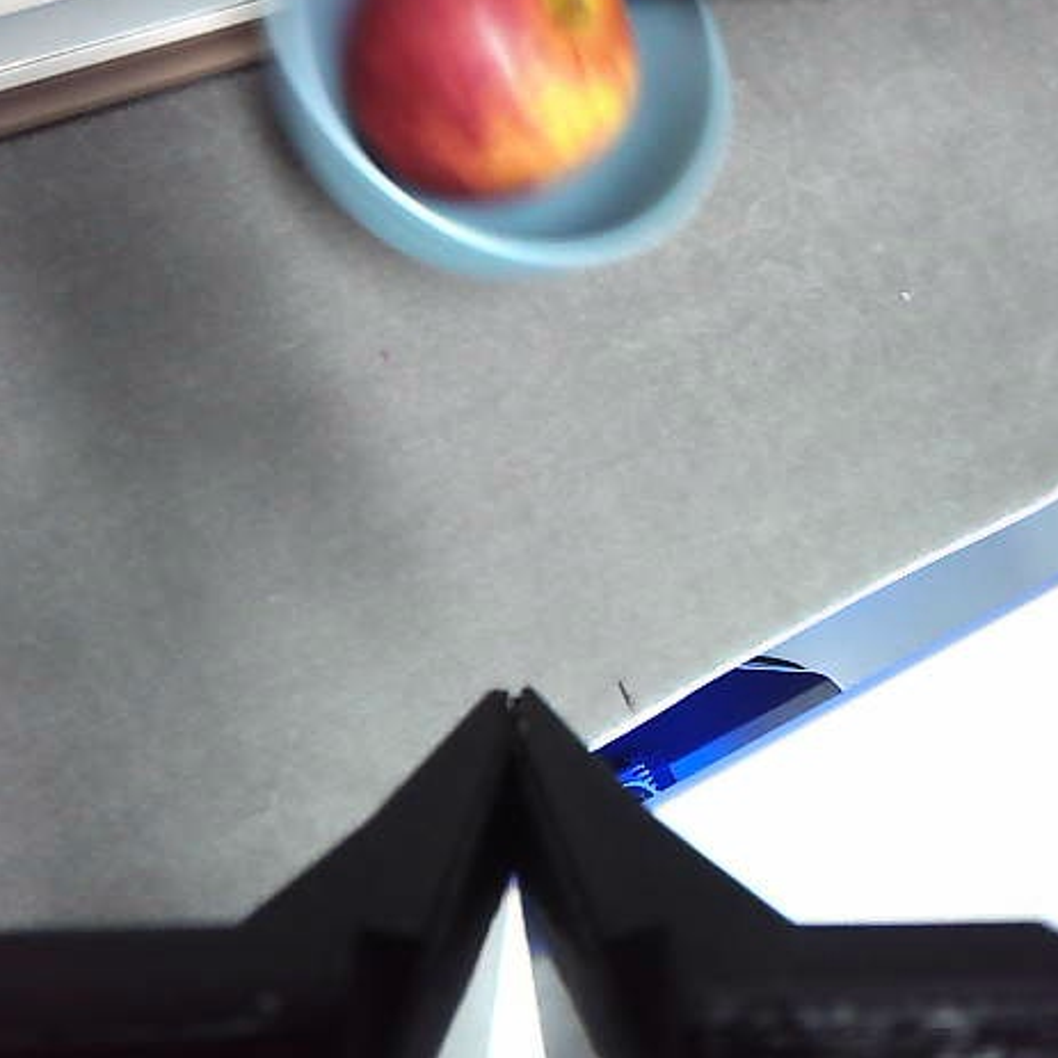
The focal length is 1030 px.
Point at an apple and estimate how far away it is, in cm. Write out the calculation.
Position in the image: (490, 78)
Opposite edges: (343, 79), (638, 79)
Apparent span = 638 - 343 = 295 px
True span: about 8.7 cm
Distance from the camera = focal length * true span / apparent span = 1030 * 8.7 / 295 = 30.4 cm
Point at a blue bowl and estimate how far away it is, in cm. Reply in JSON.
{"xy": [608, 213], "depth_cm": 32.6}
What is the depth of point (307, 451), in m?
0.336
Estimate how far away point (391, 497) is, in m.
0.338
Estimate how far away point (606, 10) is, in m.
0.297
